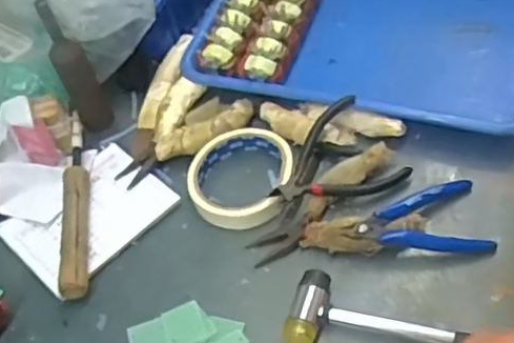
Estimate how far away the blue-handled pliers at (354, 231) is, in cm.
54.7
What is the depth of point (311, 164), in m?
0.557
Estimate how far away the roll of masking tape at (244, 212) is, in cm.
59.0
